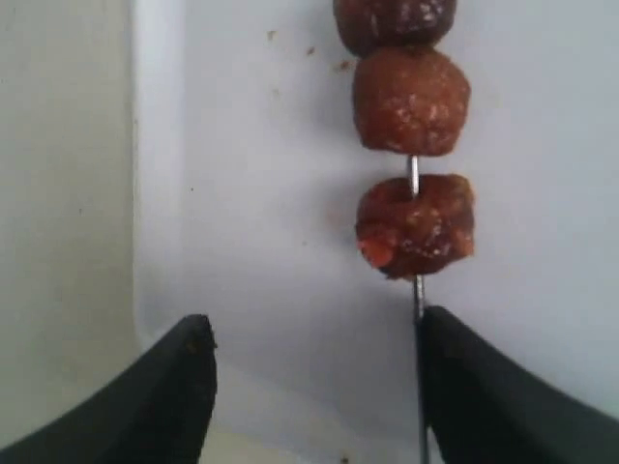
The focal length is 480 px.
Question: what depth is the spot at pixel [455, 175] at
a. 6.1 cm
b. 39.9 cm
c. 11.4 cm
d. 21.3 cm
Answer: c. 11.4 cm

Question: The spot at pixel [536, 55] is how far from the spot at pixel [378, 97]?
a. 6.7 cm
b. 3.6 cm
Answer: b. 3.6 cm

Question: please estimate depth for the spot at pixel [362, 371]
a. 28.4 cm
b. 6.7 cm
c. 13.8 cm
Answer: c. 13.8 cm

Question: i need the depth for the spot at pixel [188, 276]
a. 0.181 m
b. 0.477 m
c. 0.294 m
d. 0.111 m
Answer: a. 0.181 m

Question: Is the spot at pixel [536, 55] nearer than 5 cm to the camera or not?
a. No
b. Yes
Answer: a. No

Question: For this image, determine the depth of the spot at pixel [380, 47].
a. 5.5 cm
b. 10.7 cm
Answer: b. 10.7 cm

